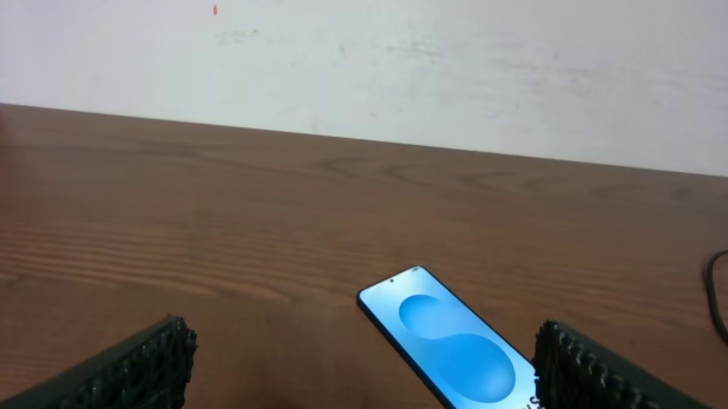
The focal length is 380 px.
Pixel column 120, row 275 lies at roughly 31 centimeters from the camera.
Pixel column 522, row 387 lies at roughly 26 centimeters from the camera.
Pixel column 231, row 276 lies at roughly 33 centimeters from the camera.
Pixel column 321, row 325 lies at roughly 30 centimeters from the camera.
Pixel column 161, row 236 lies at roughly 36 centimeters from the camera.
